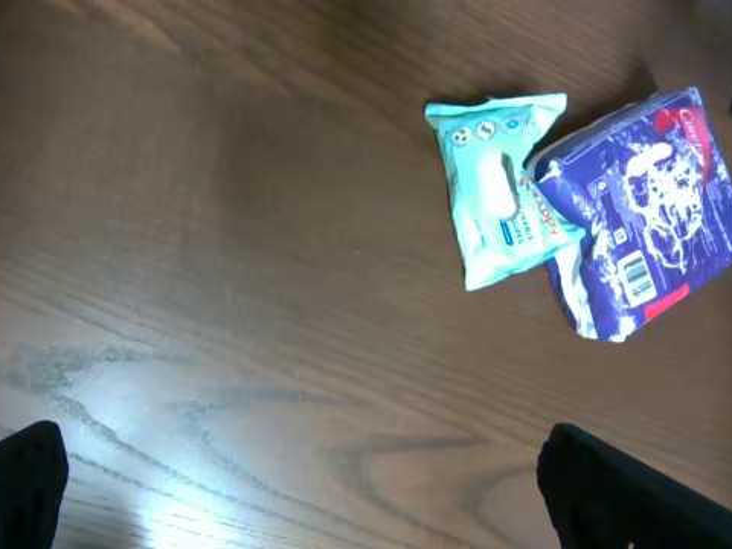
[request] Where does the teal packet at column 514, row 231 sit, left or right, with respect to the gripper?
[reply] right
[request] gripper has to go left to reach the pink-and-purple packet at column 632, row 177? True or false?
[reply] false
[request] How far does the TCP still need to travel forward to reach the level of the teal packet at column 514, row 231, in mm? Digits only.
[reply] 233
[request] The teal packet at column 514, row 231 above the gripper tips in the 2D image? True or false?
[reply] true
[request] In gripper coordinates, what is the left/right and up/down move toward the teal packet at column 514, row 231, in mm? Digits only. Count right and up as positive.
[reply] [139, -44]
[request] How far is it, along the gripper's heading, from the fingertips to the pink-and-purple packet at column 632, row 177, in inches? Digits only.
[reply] 9.1
